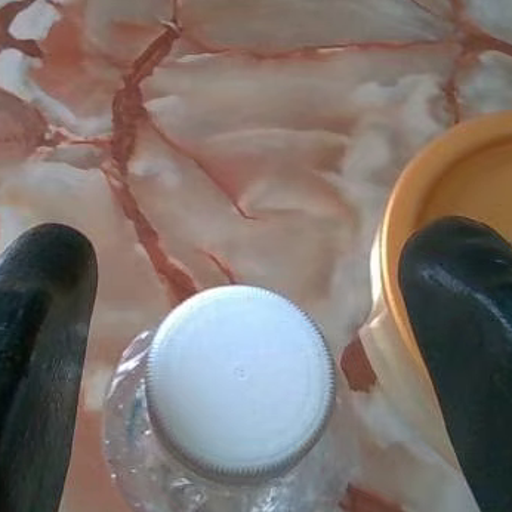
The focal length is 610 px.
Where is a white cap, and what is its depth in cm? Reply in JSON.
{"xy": [240, 364], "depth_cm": 8.9}
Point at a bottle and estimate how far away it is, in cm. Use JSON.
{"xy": [224, 446], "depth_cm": 8.4}
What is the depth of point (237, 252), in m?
0.250
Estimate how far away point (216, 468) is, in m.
0.084
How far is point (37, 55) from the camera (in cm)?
30.4
